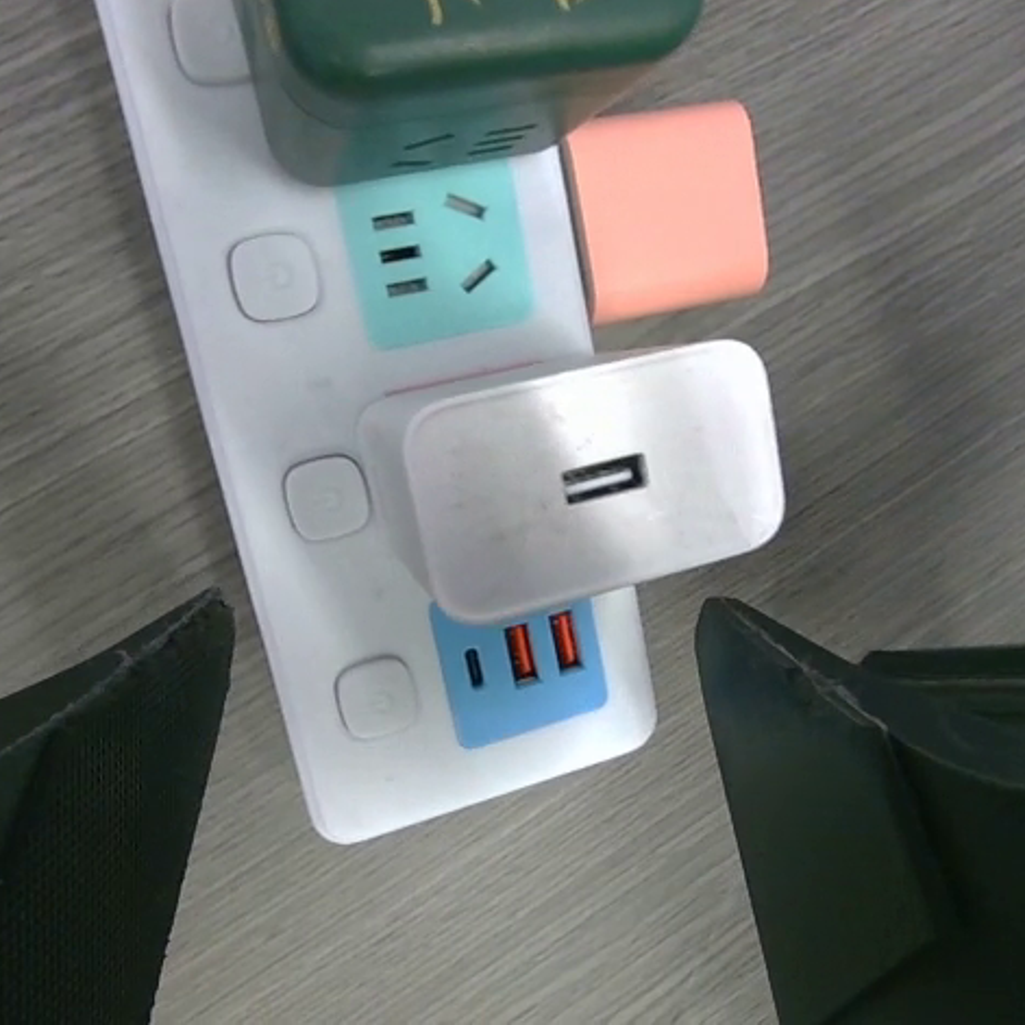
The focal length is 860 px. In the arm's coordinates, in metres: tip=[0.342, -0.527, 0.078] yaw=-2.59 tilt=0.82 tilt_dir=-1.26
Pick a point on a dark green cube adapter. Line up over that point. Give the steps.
Dark green cube adapter: at (381, 77)
Spot straight below the gripper: (443, 588)
Error right in the picture ~ -0.020 m
Error up in the picture ~ 0.074 m
Picture right, in the arm's axes = (cos(yaw), sin(yaw)) = (cos(-2.59), sin(-2.59)) = (-0.852, -0.524)
Picture up, in the arm's axes = (-sin(yaw), cos(yaw)) = (0.524, -0.852)
Move = error right * picture right + error up * picture up = -0.020 * (-0.852, -0.524) + 0.074 * (0.524, -0.852) = (0.056, -0.053) m
New position = tip + move = (0.342, -0.527) + (0.056, -0.053) = (0.398, -0.580) m
Distance to move = sqrt(0.056**2 + (-0.053)**2) = 0.077 m
Lined up to begin with (within 0.02 m)? 0.077 >= 0.02, so no
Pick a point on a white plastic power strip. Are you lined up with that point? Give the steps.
White plastic power strip: at (288, 371)
Spot straight below the gripper: (443, 588)
Error right in the picture ~ -0.030 m
Error up in the picture ~ 0.043 m
Picture right, in the arm's axes = (cos(yaw), sin(yaw)) = (cos(-2.59), sin(-2.59)) = (-0.852, -0.524)
Picture up, in the arm's axes = (-sin(yaw), cos(yaw)) = (0.524, -0.852)
Move = error right * picture right + error up * picture up = -0.030 * (-0.852, -0.524) + 0.043 * (0.524, -0.852) = (0.048, -0.021) m
New position = tip + move = (0.342, -0.527) + (0.048, -0.021) = (0.390, -0.548) m
Distance to move = sqrt(0.048**2 + (-0.021)**2) = 0.052 m
Lined up (within 0.02 m)? 0.052 >= 0.02, so no
